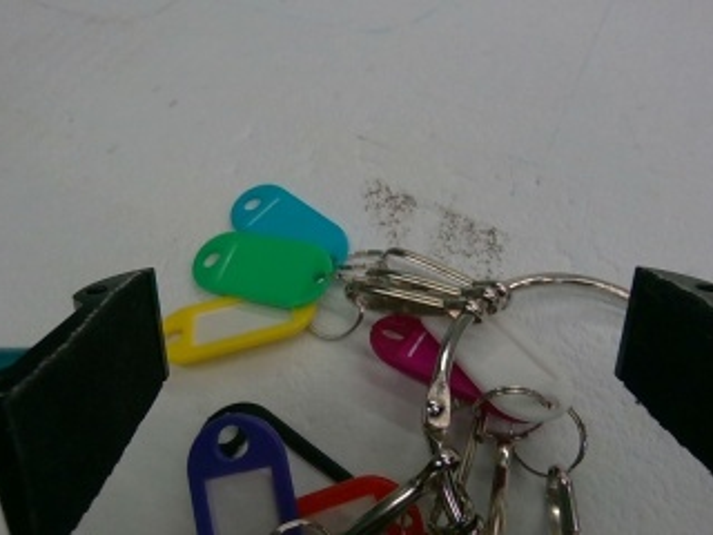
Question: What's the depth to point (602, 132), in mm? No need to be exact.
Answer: 179 millimetres.

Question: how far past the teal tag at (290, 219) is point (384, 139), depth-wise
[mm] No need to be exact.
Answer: 25 millimetres.

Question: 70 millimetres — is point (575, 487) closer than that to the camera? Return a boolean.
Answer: False

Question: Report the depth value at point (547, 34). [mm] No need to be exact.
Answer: 214 millimetres.

